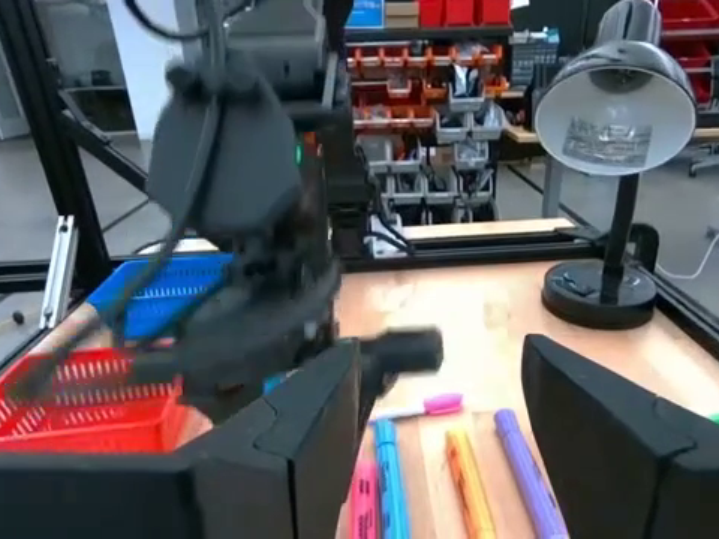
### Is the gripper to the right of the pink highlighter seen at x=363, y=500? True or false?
true

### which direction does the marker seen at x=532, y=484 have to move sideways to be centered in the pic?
left

